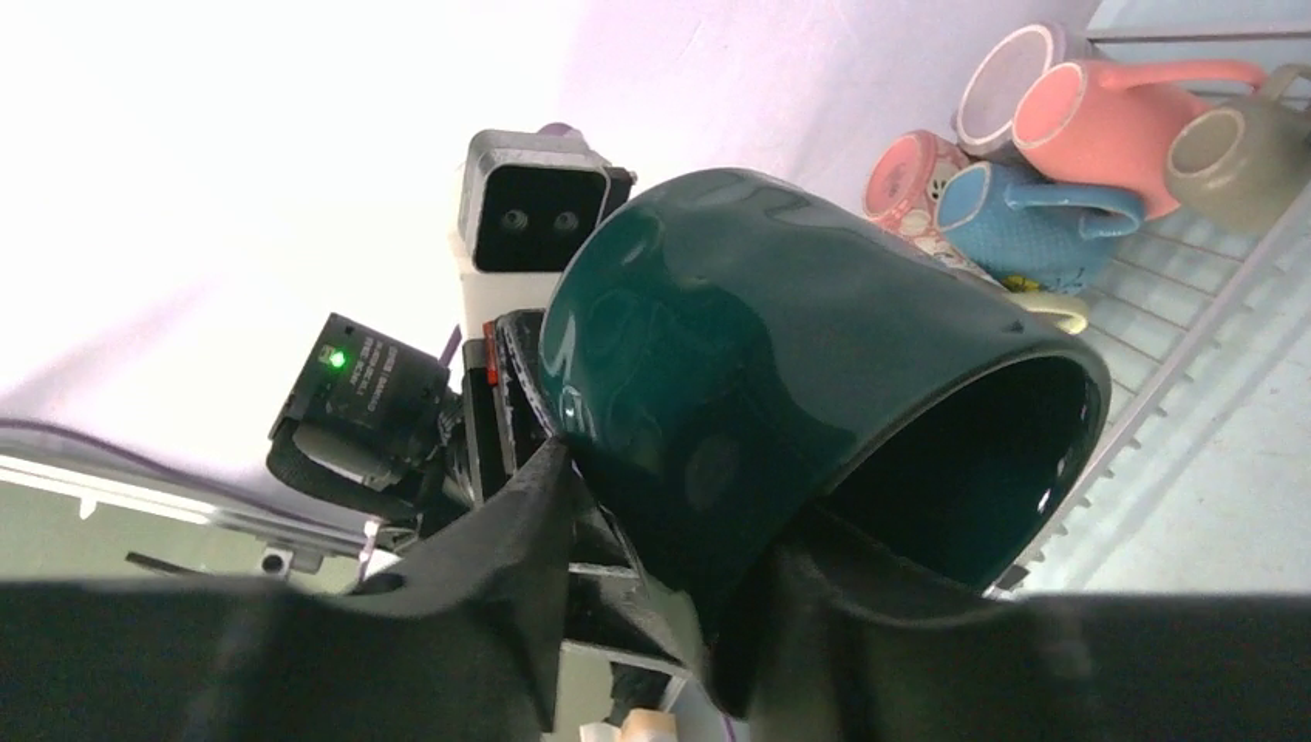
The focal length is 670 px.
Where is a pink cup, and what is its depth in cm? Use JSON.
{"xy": [1112, 99], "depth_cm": 39.7}
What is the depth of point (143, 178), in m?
0.65
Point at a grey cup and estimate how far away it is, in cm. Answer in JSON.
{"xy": [1239, 146], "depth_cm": 34.7}
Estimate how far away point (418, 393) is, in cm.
26.5
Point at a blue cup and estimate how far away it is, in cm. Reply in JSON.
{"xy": [1019, 195], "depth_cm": 44.5}
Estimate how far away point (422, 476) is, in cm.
28.6
